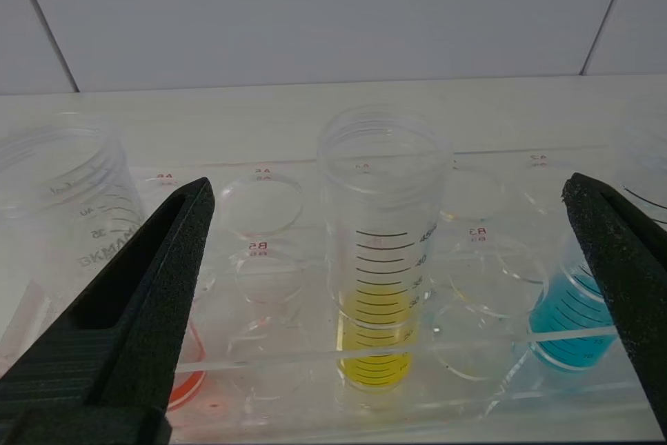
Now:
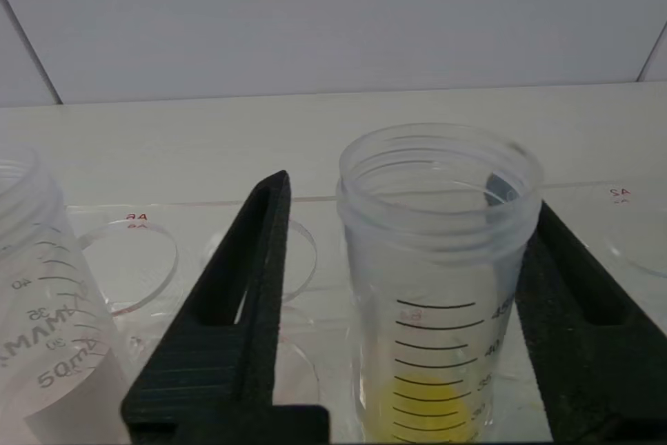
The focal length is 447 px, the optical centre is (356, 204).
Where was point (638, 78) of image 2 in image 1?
[581, 73]
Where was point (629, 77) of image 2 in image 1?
[573, 71]
